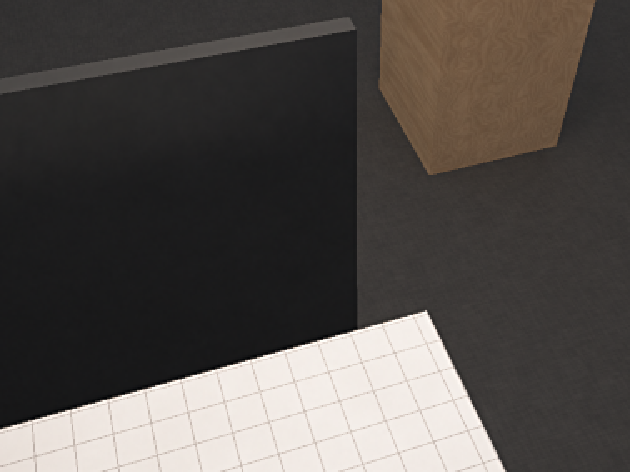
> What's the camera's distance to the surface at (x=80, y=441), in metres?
The camera is 0.540 metres from the surface at (x=80, y=441).
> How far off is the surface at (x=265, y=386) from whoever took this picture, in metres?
It's 0.563 metres away.
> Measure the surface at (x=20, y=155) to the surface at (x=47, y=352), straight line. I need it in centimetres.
Estimated: 27.0 centimetres.
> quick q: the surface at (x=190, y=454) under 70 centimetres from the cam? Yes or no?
yes
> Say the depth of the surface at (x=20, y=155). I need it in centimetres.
Looks like 64.8 centimetres.
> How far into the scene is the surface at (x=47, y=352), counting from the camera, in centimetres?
About 83.1 centimetres.
